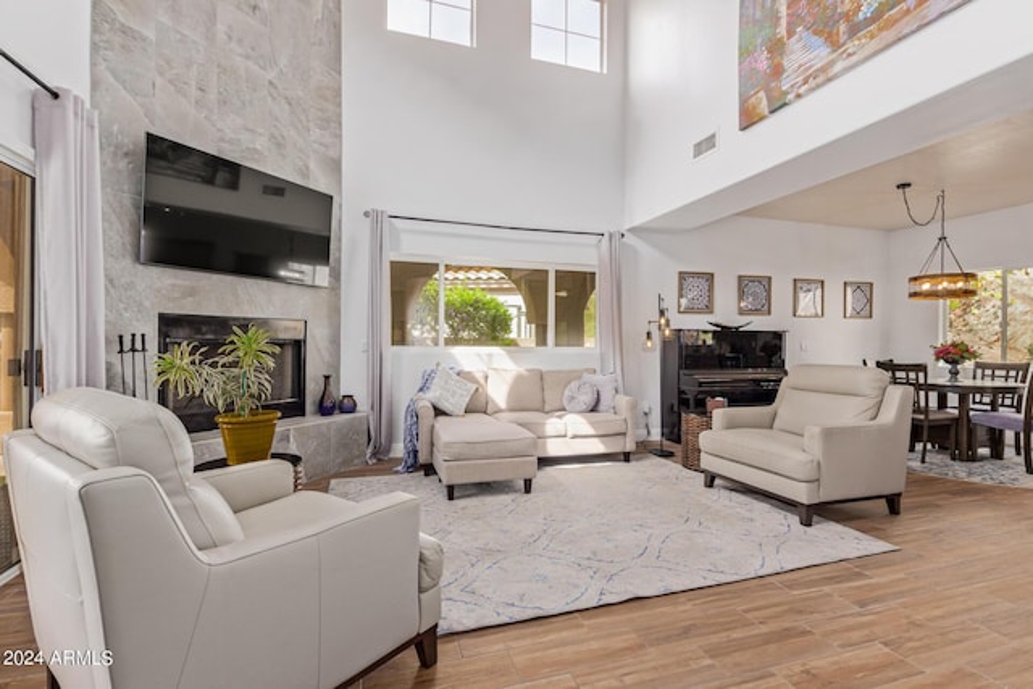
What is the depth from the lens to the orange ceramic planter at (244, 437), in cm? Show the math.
Opposite edges: (216, 420), (278, 420)
True size parallel to the image plane ≈ 34.7 cm
Apparent size = 278 − 216 = 62 px
Focal length ≈ 530 px
Depth = focal length × true size / apparent size = 530 × 34.7 / 62 = 296.6 cm
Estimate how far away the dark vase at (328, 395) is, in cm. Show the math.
Opposite edges: (327, 374), (327, 416)
True size parallel to the image plane ≈ 39.2 cm
Apparent size = 416 − 374 = 42 px
Depth = focal length × true size / apparent size = 530 × 39.2 / 42 = 494.7 cm
